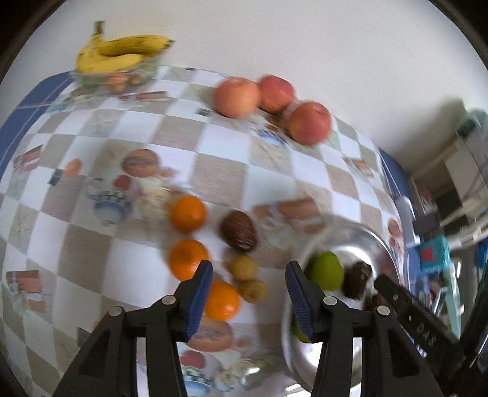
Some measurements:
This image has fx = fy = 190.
Teleop here, how wide is the dark brown fruit near (x=238, y=232) so I can set the jaws?
A. 7.1 centimeters
B. 4.1 centimeters
C. 2.3 centimeters
D. 12.4 centimeters

B. 4.1 centimeters

Out of the green fruit near (x=328, y=272) and the steel bowl near (x=351, y=242), which one is the farther away?
A. the steel bowl
B. the green fruit

A. the steel bowl

